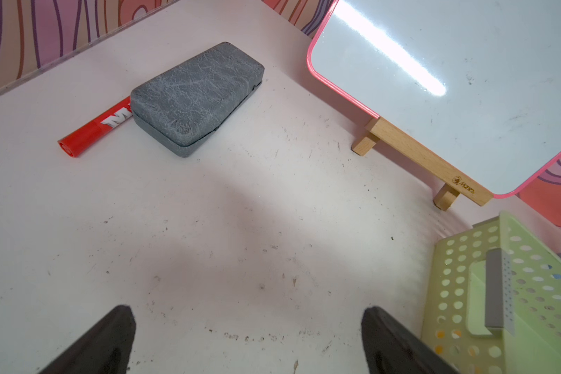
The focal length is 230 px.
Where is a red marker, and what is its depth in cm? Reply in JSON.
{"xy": [91, 130], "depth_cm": 20.2}
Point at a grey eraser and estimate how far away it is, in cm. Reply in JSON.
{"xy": [200, 94], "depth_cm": 23.8}
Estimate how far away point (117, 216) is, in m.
0.19
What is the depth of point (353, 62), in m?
0.29
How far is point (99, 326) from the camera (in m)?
0.08
